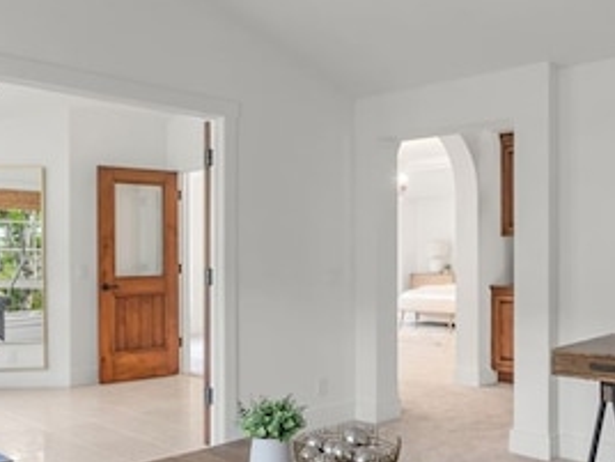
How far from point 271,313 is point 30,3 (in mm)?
2232

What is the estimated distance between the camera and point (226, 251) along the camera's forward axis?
443 cm

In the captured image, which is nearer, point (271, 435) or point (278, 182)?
point (271, 435)

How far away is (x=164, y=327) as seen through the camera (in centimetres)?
704

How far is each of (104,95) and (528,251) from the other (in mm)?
2586

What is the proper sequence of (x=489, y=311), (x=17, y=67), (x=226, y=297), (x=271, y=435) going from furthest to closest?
(x=489, y=311) > (x=226, y=297) > (x=17, y=67) > (x=271, y=435)

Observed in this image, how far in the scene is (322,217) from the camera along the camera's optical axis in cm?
498

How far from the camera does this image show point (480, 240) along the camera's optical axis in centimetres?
625

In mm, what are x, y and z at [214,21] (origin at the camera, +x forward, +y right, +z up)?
(4452, -544, 1284)

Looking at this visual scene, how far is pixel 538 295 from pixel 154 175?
4.28 m

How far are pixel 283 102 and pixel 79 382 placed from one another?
3.43m

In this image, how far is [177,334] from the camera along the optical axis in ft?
23.4

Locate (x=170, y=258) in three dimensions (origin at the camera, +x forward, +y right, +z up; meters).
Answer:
(7.15, -1.30, -0.28)

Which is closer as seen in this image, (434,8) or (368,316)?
(434,8)

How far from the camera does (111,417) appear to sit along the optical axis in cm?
545

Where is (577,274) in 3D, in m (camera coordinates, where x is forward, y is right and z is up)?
(3.99, 1.62, -0.26)

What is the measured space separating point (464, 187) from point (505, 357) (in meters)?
1.64

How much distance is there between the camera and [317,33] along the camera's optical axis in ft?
14.6

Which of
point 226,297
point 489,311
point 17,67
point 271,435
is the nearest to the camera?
point 271,435

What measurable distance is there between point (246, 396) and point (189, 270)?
4.24 metres

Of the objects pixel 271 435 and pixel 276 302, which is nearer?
pixel 271 435

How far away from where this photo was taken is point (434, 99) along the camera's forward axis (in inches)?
183

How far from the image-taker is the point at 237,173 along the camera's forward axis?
4507 millimetres
